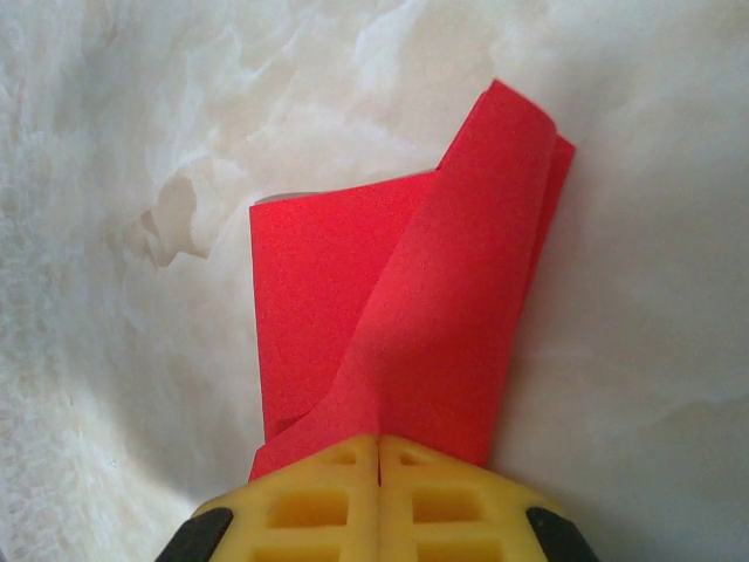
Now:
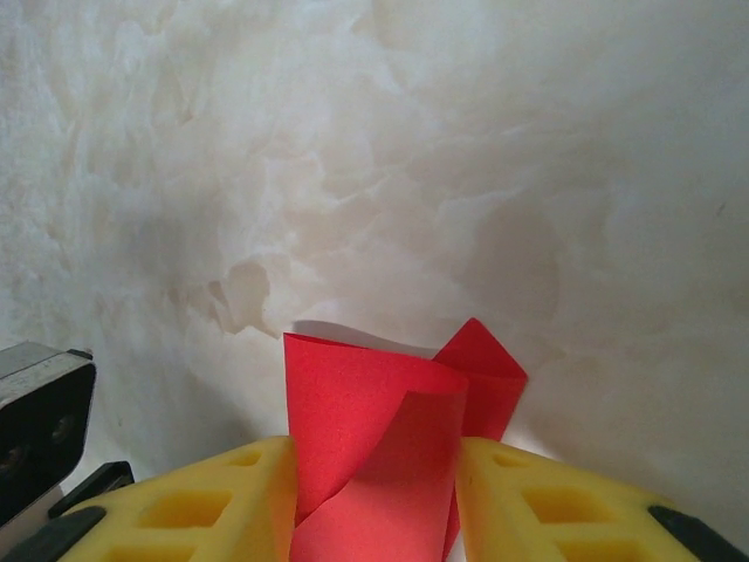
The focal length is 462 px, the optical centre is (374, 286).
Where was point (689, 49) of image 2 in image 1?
out of view
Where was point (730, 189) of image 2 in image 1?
out of view
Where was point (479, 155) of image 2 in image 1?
out of view
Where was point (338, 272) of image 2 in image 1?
[260, 157]
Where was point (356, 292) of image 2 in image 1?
[278, 174]
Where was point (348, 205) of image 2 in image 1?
[265, 74]
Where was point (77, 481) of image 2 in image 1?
[39, 478]
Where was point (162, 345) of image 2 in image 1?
[103, 302]
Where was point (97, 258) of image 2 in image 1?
[44, 223]
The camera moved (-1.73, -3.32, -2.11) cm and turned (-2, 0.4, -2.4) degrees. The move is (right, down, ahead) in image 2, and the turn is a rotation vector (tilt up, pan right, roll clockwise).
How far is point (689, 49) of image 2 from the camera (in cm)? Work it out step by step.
Match in image 1: out of view, so can't triangulate
Estimated depth ≈ 7.5 cm
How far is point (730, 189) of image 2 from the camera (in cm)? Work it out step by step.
Match in image 1: out of view, so can't triangulate
Estimated depth ≈ 7.3 cm
